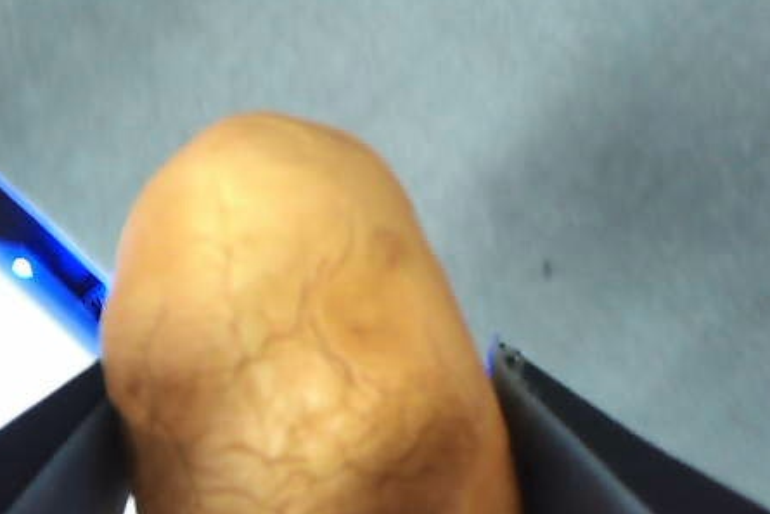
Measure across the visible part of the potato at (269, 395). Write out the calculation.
Physical span ≈ 4.7 cm
Endpoints: (129, 430), (474, 346)
Span in the image = √((474 - 129)² + (430 - 346)²) = 355 px
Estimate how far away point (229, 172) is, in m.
0.104
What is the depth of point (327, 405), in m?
0.091
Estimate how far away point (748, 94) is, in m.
0.343
